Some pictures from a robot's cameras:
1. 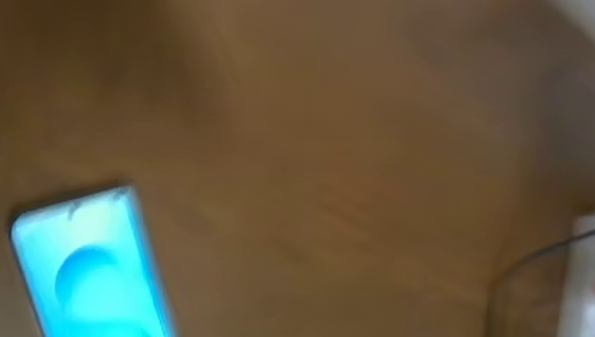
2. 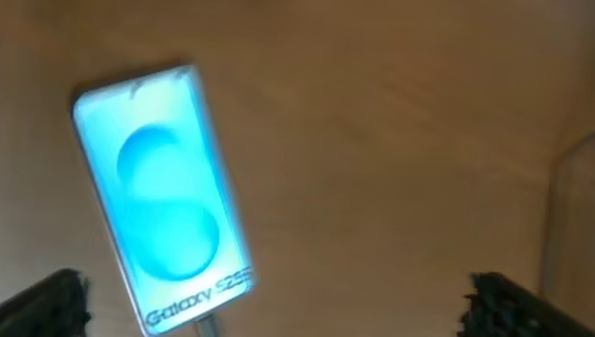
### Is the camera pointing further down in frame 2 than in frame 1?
Yes

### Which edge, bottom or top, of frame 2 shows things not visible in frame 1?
Bottom

